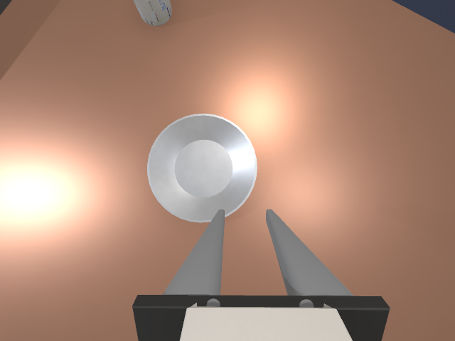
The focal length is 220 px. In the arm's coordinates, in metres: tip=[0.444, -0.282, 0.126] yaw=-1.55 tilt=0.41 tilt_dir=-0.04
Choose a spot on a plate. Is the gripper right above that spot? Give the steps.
Plate: at (202, 167)
Going straight down, the gripper lands at: (236, 205)
Gap right in the image ≈ -0.052 m
Gap up in the image ≈ 0.057 m
Image right, in the arm's axes = (cos(yaw), sin(yaw)) = (cos(-1.55), sin(-1.55)) = (0.021, -1.000)
Image up, in the arm's axes = (-sin(yaw), cos(yaw)) = (1.000, 0.021)
Move = gap right × image right + gap up × image up = -0.052 × (0.021, -1.000) + 0.057 × (1.000, 0.021) = (0.056, 0.053) m
New position = tip + move = (0.444, -0.282) + (0.056, 0.053) = (0.500, -0.229) m
Distance to move = √(0.056² + 0.053²) = 0.077 m
Lined up (within 0.02 m)? 0.077 ≥ 0.02, so no
